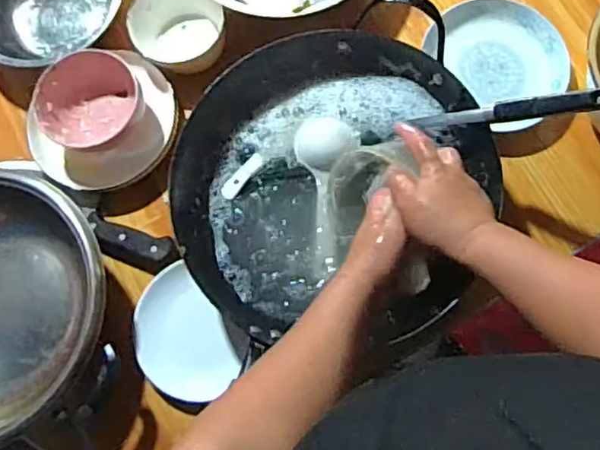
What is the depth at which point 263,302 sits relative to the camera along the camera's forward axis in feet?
2.143

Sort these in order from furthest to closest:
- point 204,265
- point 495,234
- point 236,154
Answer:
1. point 236,154
2. point 204,265
3. point 495,234

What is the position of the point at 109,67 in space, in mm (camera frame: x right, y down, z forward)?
(-223, -187, 740)

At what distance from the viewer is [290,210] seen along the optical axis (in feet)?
2.211

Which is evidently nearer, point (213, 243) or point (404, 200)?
point (404, 200)

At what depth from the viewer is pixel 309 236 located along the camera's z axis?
2.178 feet

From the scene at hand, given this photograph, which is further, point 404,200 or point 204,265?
point 204,265

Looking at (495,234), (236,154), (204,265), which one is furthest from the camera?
(236,154)

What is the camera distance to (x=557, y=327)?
0.449m

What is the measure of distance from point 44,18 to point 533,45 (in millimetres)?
611

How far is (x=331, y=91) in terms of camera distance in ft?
2.279

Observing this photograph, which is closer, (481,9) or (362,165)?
(362,165)

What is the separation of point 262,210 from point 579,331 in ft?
1.179

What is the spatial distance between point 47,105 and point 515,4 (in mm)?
580

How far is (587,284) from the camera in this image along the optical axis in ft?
1.473

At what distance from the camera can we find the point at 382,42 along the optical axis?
0.719 meters

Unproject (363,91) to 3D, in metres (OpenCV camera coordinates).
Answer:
(0.072, -0.153, 0.688)

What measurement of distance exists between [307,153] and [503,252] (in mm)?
267

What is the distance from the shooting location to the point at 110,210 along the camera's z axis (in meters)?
0.744

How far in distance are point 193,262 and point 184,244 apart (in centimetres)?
2.1

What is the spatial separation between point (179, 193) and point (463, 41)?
39.5 cm

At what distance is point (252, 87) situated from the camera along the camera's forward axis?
2.293ft

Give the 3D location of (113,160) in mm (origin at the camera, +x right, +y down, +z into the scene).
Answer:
(-220, -78, 753)
